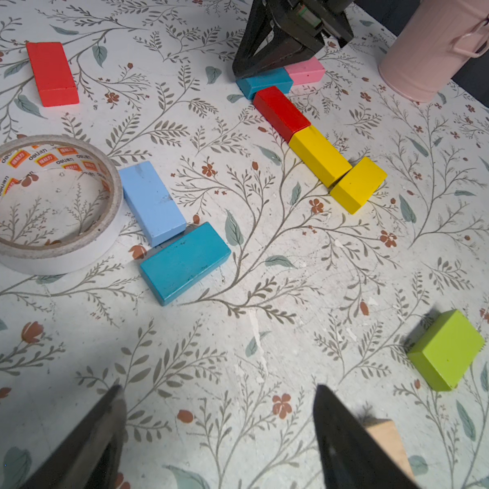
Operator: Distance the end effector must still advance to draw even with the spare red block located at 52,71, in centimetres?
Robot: About 21.0 centimetres along the axis.
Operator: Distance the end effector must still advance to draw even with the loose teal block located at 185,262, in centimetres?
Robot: About 10.1 centimetres along the axis.
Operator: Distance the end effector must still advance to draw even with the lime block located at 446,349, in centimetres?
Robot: About 8.8 centimetres along the axis.
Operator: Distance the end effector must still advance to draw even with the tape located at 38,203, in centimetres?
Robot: About 12.7 centimetres along the axis.
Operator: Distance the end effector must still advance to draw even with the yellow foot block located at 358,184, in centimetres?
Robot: About 19.8 centimetres along the axis.
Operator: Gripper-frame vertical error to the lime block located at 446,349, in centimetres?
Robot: It's 7.2 centimetres down in the gripper's frame.
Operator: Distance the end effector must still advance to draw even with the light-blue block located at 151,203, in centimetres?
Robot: About 13.1 centimetres along the axis.
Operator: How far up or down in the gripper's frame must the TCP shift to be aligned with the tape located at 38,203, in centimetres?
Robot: Go 2.3 centimetres up.
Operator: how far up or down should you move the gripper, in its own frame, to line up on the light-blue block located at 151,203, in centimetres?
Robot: Move the gripper 2.1 centimetres up.
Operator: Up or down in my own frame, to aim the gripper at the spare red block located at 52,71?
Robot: Go up.
